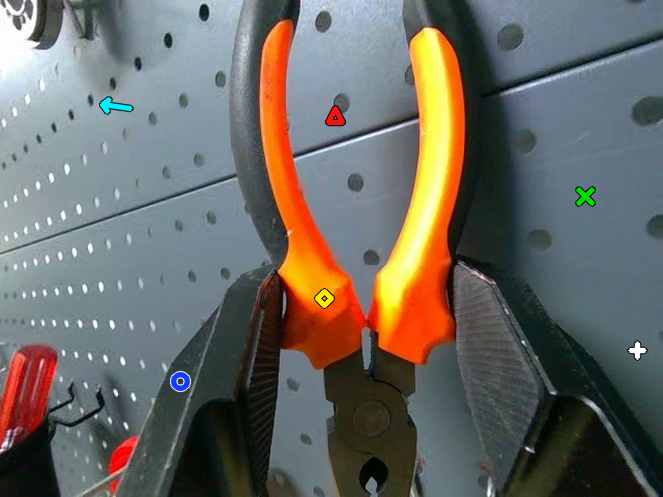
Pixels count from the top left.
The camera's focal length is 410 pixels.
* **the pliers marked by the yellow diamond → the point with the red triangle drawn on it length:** 7.2 cm
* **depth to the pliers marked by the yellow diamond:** 8.6 cm
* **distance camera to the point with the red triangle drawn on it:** 13.4 cm
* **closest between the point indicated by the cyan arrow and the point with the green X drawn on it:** the point with the green X drawn on it
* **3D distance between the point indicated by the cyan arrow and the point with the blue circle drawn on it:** 19.8 cm
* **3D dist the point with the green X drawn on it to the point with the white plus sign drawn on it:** 4.1 cm
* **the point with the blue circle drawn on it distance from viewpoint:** 6.3 cm
